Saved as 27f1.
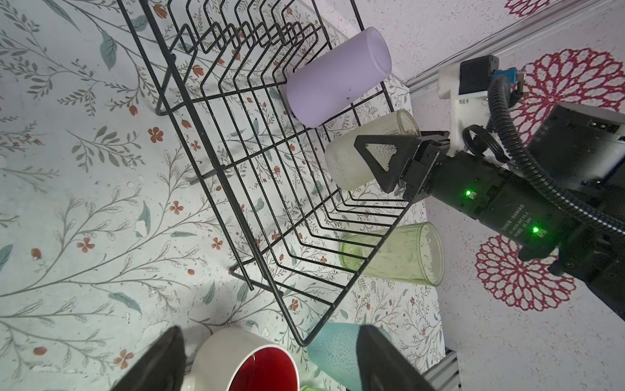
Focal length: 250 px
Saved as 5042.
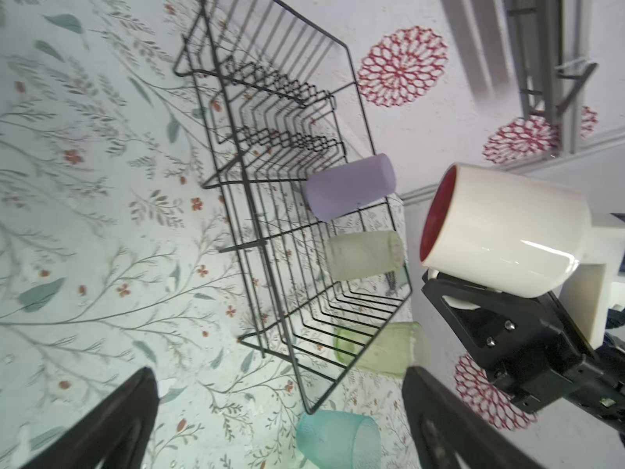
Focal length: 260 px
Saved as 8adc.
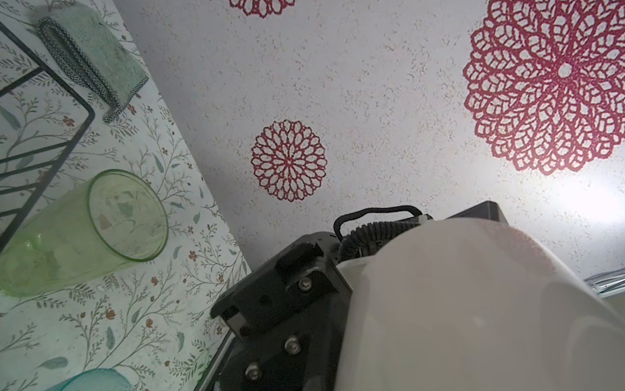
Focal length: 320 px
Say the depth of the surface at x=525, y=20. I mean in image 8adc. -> 0.577 m
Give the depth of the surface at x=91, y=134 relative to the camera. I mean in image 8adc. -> 0.488 m
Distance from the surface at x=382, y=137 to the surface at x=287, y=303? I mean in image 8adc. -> 0.571 m
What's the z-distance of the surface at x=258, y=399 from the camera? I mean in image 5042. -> 0.340 m
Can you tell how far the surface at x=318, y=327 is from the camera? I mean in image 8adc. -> 0.140 m
